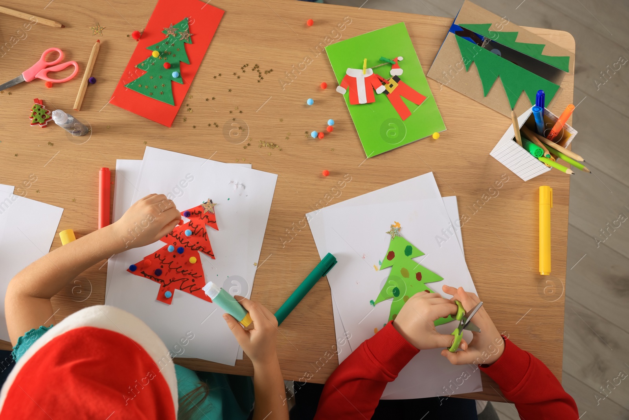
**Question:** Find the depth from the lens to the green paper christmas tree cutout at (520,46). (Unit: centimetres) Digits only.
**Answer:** 65.9

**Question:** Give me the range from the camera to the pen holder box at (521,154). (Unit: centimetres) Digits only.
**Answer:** 59.5

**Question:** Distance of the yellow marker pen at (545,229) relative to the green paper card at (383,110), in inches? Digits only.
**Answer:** 11.5

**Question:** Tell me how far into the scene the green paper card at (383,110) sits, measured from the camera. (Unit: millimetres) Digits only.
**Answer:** 648

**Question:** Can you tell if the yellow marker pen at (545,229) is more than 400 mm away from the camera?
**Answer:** Yes

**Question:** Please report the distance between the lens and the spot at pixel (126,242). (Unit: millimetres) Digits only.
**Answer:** 591

